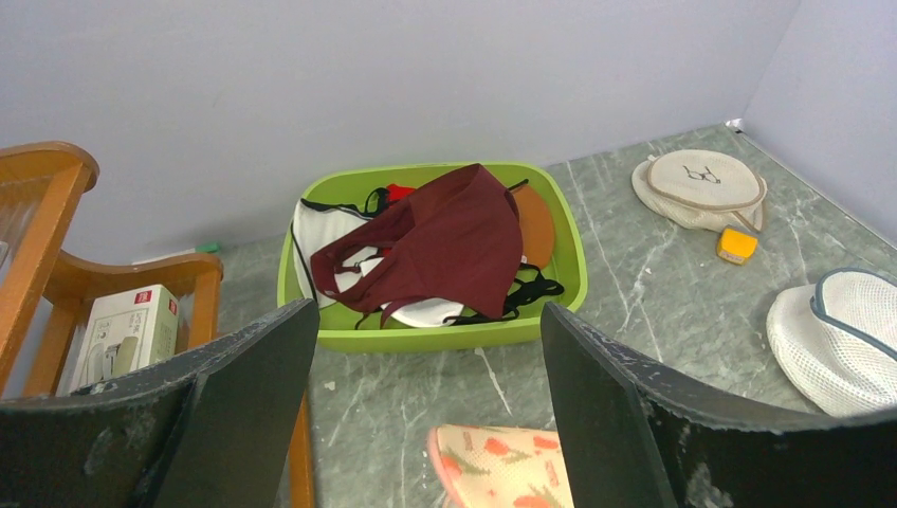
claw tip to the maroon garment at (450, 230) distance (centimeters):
40
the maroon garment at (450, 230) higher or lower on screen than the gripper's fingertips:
higher
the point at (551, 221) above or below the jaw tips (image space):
above
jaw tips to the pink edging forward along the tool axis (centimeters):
1
